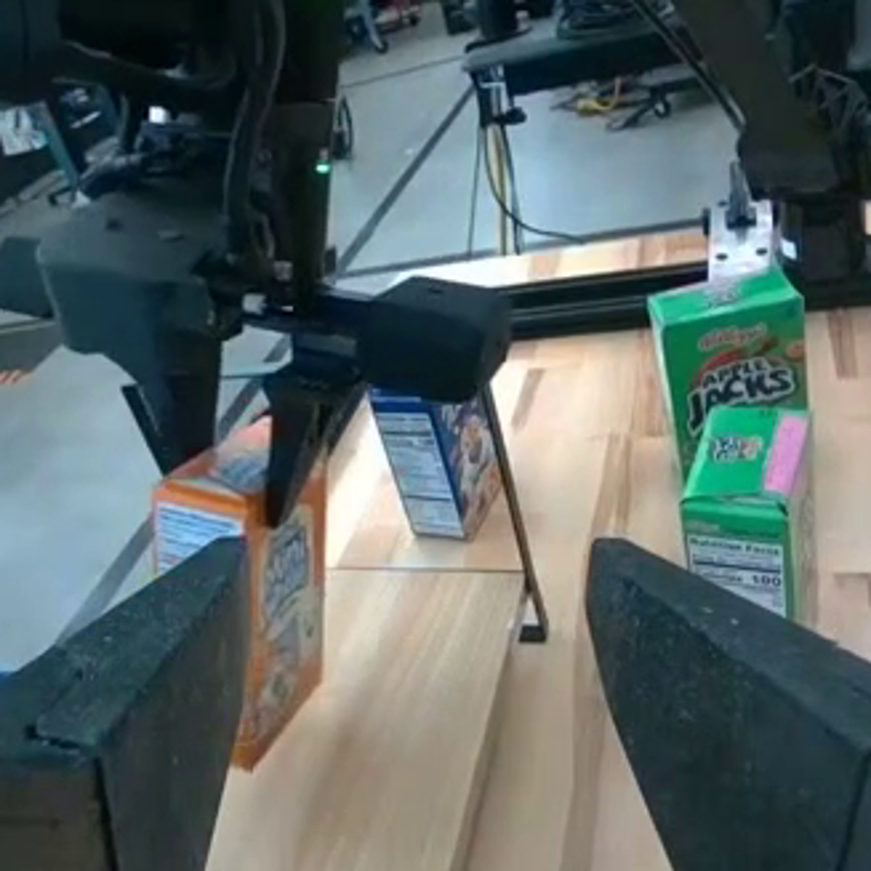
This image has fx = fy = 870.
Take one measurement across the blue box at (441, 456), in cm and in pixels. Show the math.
Actual size ≈ 7.1 cm
Edge pixels: (392, 471), (495, 442)
Size in pixels = √((495 − 392)² + (471 − 442)²) = 107 px
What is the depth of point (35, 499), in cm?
260.4
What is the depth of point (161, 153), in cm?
27.0
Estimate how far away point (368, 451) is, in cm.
67.3
